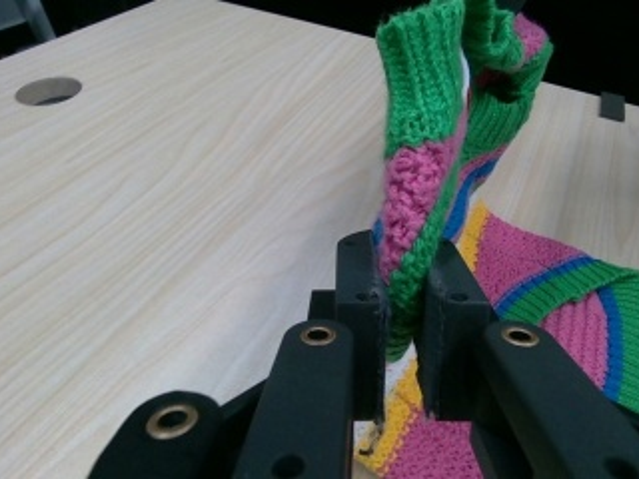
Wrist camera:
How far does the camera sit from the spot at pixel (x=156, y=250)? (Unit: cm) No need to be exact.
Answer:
25cm
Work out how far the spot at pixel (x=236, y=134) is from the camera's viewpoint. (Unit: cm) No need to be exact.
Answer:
33cm
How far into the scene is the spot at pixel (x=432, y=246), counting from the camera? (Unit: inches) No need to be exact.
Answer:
3in
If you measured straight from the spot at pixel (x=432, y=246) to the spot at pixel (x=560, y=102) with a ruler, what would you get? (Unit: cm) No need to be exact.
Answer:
36cm
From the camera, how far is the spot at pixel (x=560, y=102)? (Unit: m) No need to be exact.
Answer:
0.37m
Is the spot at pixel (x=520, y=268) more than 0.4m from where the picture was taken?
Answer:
Nope
